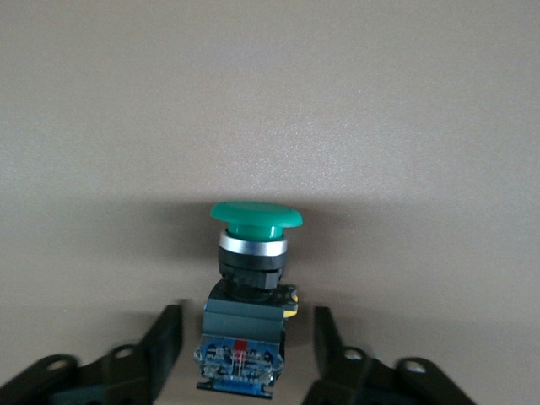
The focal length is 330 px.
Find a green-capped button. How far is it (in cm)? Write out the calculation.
Pixel: (254, 221)
Edge pixels: (214, 218), (300, 224)
Size in the image = sqrt((300 - 214)**2 + (224 - 218)**2) = 86 px
Physical size ~ 3.7 cm
Depth = focal length * physical size / size in the image = 330 * 3.7 / 86 = 14.2 cm
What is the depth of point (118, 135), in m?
0.162
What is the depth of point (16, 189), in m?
0.167
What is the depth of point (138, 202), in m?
0.163
